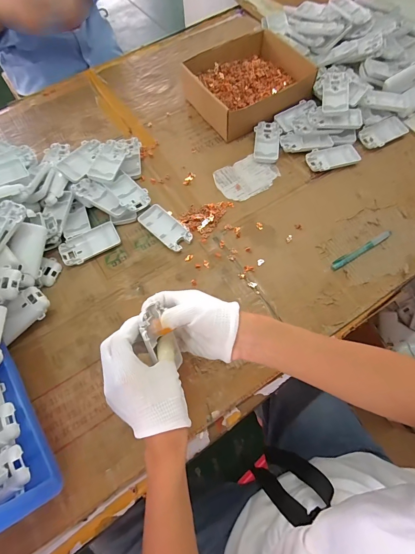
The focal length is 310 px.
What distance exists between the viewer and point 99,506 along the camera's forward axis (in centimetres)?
38.3

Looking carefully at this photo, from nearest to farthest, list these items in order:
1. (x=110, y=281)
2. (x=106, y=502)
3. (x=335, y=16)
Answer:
(x=106, y=502) → (x=110, y=281) → (x=335, y=16)

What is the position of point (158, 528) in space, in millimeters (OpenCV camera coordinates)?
(-48, 246, 304)

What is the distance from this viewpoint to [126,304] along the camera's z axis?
0.479 m

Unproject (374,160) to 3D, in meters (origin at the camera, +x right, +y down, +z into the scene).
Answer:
(0.306, -0.213, 0.572)

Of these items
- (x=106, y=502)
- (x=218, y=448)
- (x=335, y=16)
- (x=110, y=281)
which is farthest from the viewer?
(x=218, y=448)

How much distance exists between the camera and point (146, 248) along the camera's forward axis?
1.682 feet

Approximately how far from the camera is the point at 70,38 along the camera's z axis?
31.67 inches

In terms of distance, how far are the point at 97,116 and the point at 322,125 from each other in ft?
1.459

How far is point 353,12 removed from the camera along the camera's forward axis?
2.060 feet

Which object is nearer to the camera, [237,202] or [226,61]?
[237,202]

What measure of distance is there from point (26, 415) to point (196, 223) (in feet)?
1.181

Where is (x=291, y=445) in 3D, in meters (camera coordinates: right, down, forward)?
(0.150, 0.299, 0.553)

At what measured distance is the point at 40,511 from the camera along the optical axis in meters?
0.377

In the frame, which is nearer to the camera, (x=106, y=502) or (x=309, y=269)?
(x=106, y=502)

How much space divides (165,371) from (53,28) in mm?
903

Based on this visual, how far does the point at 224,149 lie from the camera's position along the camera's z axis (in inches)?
23.46

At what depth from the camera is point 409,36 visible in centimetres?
68.1

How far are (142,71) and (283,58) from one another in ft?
1.014

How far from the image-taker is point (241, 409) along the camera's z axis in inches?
16.68

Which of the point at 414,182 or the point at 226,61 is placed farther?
the point at 226,61

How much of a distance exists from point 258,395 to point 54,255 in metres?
0.381

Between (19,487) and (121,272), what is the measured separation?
0.291 metres
